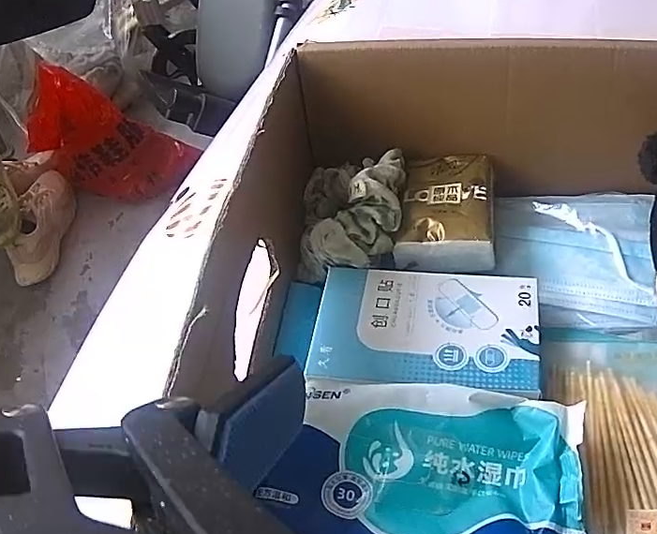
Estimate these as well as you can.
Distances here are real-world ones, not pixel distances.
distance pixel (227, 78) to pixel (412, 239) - 78.7 cm.
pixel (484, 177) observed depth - 41.5 cm.
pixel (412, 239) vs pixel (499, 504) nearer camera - Pixel (499, 504).
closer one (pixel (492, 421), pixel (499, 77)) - Pixel (492, 421).
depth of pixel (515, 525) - 26.0 cm.
